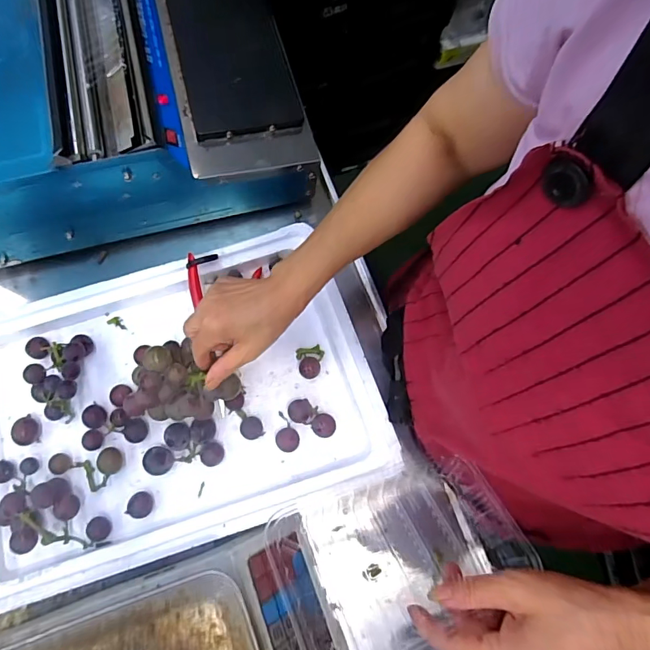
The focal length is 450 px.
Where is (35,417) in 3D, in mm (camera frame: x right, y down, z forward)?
(-326, 103, 476)

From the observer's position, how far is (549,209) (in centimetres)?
24.4

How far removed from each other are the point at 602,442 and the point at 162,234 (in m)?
0.510

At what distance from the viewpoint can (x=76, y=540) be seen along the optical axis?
0.449 metres

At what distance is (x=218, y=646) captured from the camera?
0.367 m

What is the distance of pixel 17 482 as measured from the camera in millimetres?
453

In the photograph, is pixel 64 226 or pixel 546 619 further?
pixel 64 226

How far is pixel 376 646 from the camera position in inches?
18.36

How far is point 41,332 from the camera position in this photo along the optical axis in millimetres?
500

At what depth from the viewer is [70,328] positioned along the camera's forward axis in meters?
0.514

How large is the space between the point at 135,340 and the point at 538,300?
0.431 metres

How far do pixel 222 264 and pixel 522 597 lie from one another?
41.0cm

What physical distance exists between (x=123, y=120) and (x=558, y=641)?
1.728 feet

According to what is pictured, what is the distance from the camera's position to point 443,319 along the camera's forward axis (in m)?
0.400

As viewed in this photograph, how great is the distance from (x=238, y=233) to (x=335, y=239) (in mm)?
240

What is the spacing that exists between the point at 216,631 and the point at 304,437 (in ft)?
0.642

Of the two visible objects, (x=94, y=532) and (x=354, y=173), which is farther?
(x=354, y=173)

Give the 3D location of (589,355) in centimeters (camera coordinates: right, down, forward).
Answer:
(12.9, 1.4, 24.8)

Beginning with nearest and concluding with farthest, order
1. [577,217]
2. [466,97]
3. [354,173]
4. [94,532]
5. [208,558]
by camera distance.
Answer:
[577,217] < [466,97] < [208,558] < [94,532] < [354,173]

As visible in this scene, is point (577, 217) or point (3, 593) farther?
point (3, 593)

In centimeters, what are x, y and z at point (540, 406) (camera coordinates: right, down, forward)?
(11.9, 4.5, 27.9)

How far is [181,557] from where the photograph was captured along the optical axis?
16.73 inches

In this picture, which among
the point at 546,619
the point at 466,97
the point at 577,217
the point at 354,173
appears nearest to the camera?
the point at 577,217
